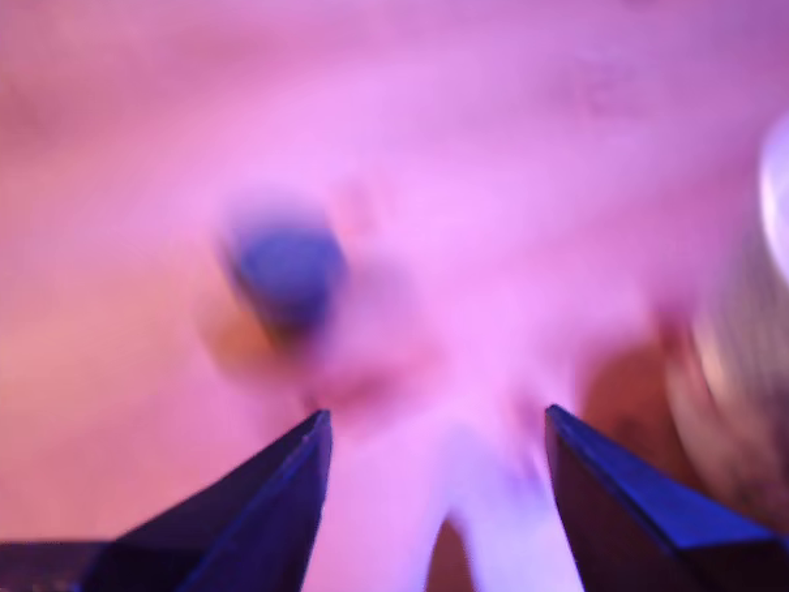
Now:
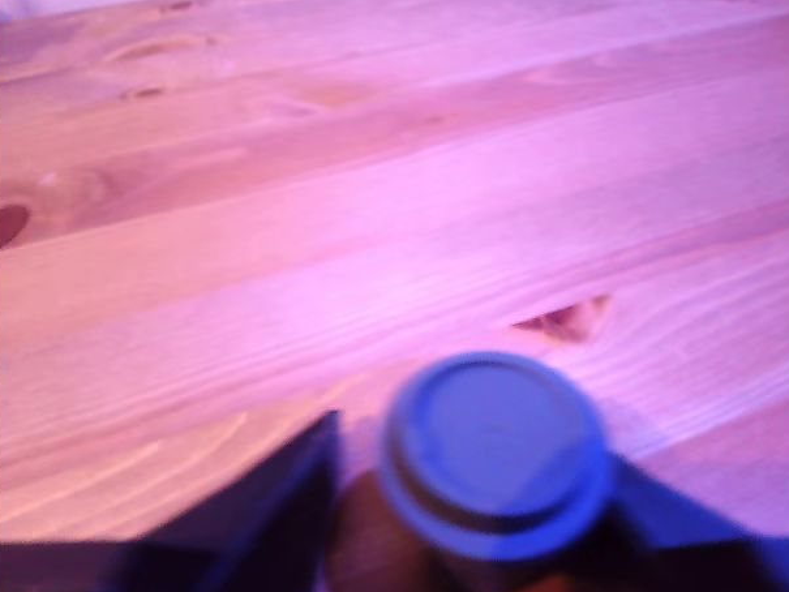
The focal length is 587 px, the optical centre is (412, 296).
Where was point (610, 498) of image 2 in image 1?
on the gripper
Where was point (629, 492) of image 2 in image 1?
on the gripper
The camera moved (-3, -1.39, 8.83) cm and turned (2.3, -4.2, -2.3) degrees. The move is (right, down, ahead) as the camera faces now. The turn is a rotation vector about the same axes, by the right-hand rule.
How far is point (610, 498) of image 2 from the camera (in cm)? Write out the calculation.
Match in image 1: it moves with the camera, so can't triangulate
Depth by eye: about 8.8 cm
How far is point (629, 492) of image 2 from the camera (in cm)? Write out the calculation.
Match in image 1: it moves with the camera, so can't triangulate
Depth by eye: about 8.8 cm
